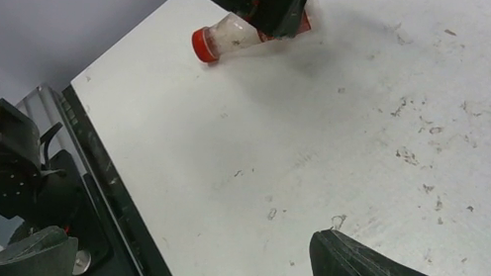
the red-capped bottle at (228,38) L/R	Right
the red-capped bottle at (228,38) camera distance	0.494 metres
